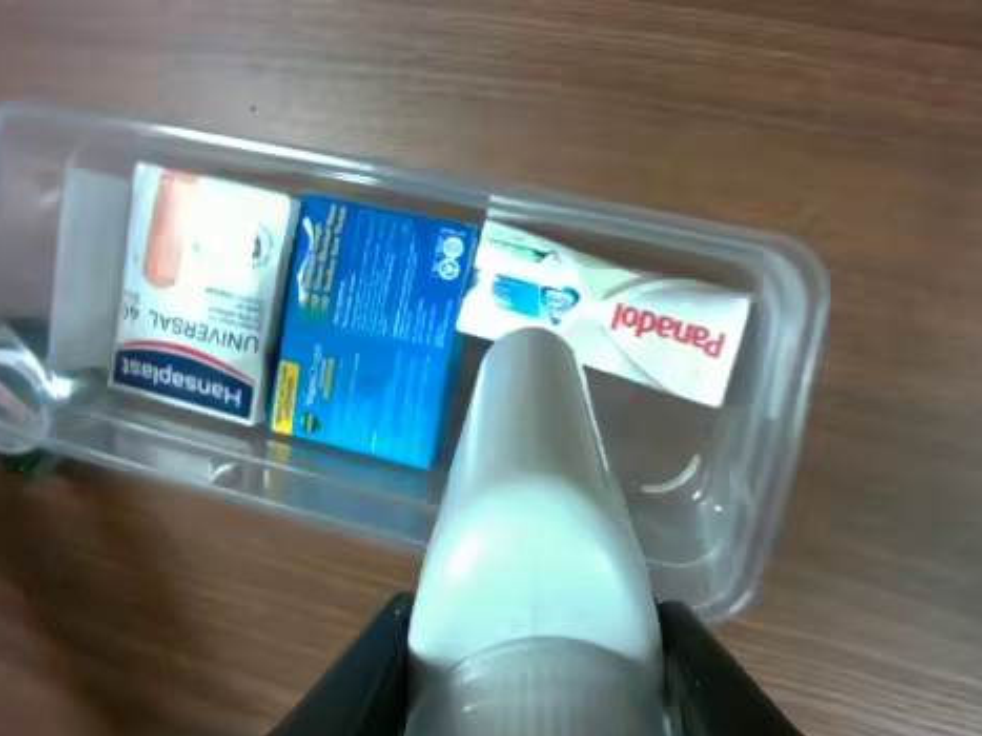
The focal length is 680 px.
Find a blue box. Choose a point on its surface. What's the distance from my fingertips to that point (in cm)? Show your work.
Where the fingertips would meet: pixel (553, 627), depth ≈ 9.5 cm
Blue box: pixel (381, 263), depth ≈ 29.8 cm
Forward = object depth - fingertip depth = 29.8 - 9.5 = 20.3 cm
Right of the fingertips ≈ -7.5 cm
Down from the fingertips ≈ -8.4 cm
Distance = √(forward² + right² + down²) = √(20.3² + (-7.5)² + (-8.4)²) = 23.2 cm
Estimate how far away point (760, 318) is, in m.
0.311
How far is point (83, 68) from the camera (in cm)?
36.0
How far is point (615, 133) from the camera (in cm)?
31.5
